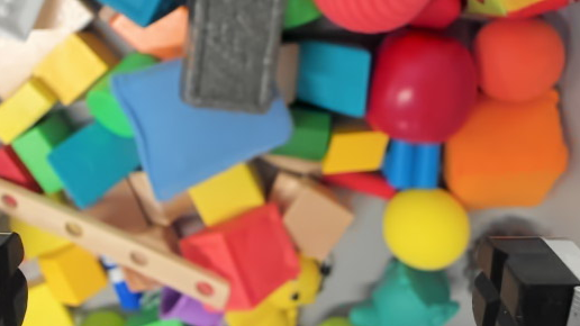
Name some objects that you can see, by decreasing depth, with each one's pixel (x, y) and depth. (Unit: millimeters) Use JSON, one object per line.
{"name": "yellow ABC cube", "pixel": [73, 275], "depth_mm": 428}
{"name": "yellow ball", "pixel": [425, 229], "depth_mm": 405}
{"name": "yellow ABC cube", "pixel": [229, 193], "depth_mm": 405}
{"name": "yellow ABC cube", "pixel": [354, 147], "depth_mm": 403}
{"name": "yellow ABC cube", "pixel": [80, 60], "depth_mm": 390}
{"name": "red cube", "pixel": [253, 250], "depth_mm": 389}

